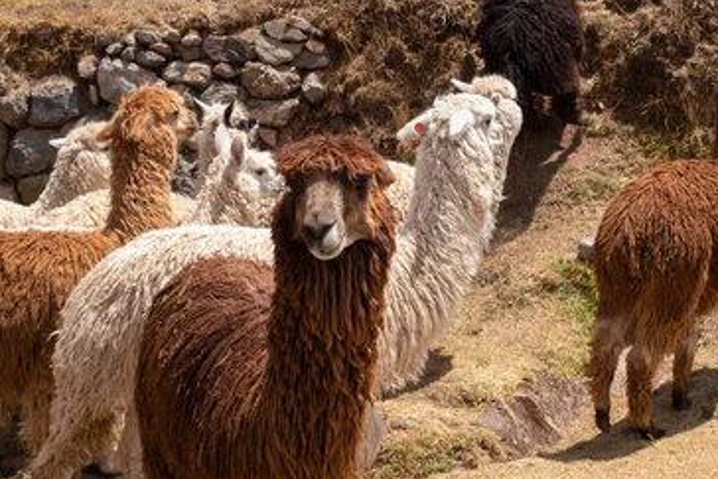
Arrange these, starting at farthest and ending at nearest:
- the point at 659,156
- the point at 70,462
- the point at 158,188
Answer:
1. the point at 659,156
2. the point at 158,188
3. the point at 70,462

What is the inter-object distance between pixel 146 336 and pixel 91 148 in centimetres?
430

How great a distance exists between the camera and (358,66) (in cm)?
1067

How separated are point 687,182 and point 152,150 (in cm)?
256

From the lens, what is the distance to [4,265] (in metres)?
5.94

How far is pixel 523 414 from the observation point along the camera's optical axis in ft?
22.7

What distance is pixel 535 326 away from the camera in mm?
8256

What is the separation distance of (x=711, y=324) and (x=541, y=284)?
1.08 metres

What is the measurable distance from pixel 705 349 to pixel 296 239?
4.87 metres

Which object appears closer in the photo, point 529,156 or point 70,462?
point 70,462

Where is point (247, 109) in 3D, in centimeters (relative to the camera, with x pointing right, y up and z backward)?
(-86, 100, -1056)

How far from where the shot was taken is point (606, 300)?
21.3 feet

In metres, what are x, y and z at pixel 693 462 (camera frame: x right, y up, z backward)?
(1.46, -0.97, -6.04)

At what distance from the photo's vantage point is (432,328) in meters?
6.03

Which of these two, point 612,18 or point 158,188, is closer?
point 158,188

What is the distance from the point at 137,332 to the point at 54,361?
1.45 feet

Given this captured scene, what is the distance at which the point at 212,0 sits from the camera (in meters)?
11.6

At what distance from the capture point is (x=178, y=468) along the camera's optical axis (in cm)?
412

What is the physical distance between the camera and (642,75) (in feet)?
33.7

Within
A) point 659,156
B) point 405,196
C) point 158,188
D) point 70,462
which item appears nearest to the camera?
point 70,462

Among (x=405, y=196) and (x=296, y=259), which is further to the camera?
(x=405, y=196)

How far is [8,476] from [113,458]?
0.90 m

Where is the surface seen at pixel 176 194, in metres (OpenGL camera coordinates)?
(-1.26, 0.31, -9.48)
